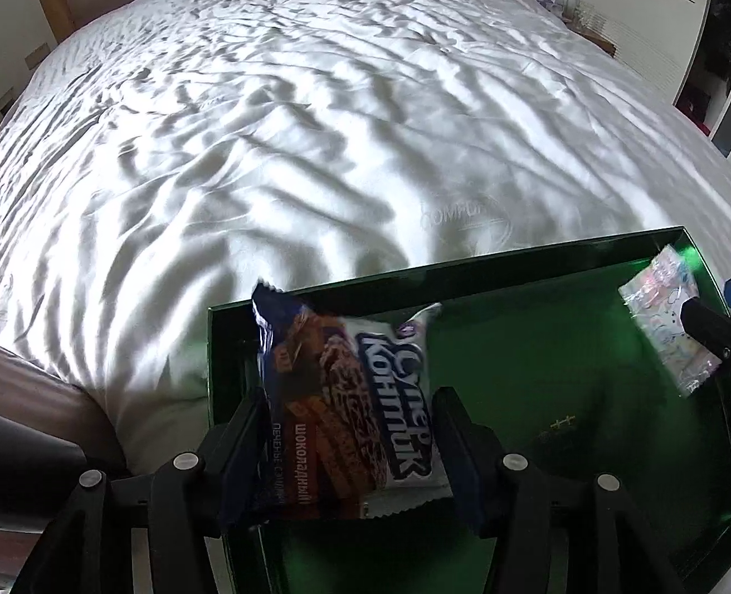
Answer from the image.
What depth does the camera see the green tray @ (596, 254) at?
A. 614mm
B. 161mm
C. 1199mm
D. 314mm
B.
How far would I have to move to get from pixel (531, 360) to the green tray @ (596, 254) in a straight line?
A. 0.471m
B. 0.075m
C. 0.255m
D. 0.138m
B.
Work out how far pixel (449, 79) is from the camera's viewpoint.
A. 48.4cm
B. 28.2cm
B.
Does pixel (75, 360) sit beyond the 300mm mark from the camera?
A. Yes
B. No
B.
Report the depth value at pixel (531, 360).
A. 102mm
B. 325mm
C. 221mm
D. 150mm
D.
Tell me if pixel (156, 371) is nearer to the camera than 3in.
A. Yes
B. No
B.
